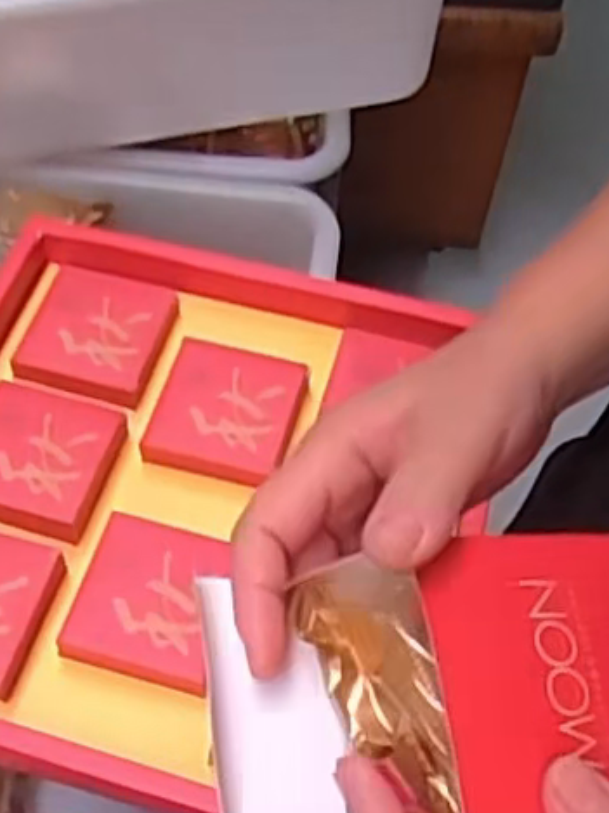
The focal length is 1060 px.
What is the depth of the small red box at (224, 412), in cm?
66.7
